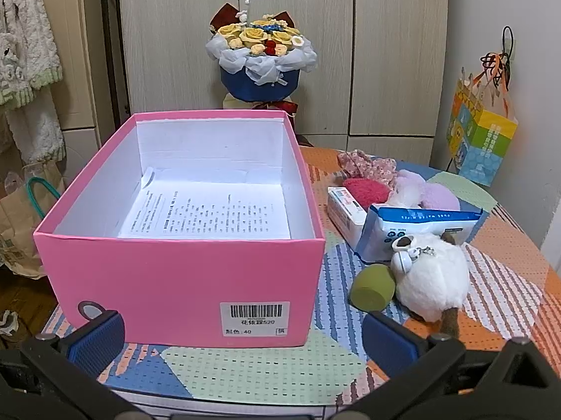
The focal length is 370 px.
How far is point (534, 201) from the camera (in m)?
0.663
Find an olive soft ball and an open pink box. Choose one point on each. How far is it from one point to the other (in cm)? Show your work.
Olive soft ball: at (371, 288), depth: about 30.5 cm
Open pink box: at (180, 279), depth: about 24.8 cm
Offset across the image: about 15.5 cm
Depth offset = 30.5 - 24.8 = 5.7 cm
Distance = sqrt(offset across the image^2 + depth offset^2) = sqrt(15.5^2 + 5.7^2) = 16.5 cm
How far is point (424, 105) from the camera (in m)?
1.115
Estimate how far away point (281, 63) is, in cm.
78.8
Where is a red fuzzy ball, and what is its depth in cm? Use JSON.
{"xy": [366, 190], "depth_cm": 43.3}
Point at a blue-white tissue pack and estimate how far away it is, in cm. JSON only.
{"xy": [414, 224], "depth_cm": 32.0}
